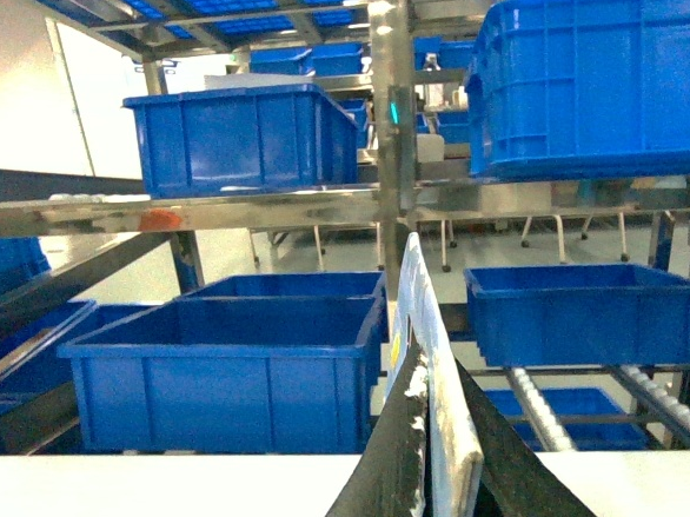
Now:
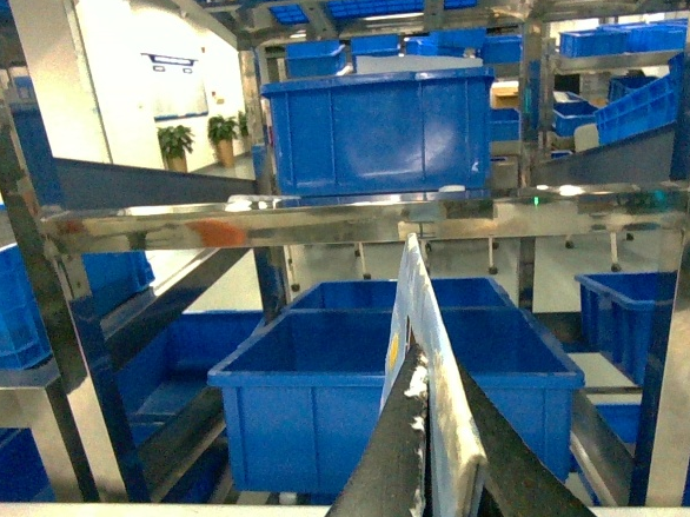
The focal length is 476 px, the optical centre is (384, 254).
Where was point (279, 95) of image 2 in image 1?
[137, 108]
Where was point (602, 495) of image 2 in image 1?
hidden
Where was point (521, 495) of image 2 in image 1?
on the gripper
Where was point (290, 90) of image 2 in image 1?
[145, 103]
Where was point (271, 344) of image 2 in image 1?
[147, 327]
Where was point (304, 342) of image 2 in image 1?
[190, 327]
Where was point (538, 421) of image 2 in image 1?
[331, 387]
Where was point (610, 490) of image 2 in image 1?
hidden
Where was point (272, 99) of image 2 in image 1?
[134, 111]
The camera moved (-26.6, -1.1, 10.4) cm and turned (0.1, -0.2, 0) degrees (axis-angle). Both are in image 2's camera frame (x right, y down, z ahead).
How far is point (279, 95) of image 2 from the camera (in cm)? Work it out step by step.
Match in image 1: (137, 108)
Lens distortion: small
With the camera's turn undone = (137, 108) rotated by (-0.1, 0.2, 0) degrees = (139, 109)
Disparity in x = 139 − 279 = -140 px
Pixels from centre = 139 − 384 = -245 px
Depth = (focal length × move right − pixels from centre × move ahead) / disparity = (476 × (-26.6) − (-245) × 10.4) / (-140) = (-12661.6 − (-2548)) / (-140) = -10113.6 / (-140) = 72.2 cm
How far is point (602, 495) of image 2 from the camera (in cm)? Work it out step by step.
Match in image 1: hidden, so can't triangulate
Depth ≈ 67.2 cm
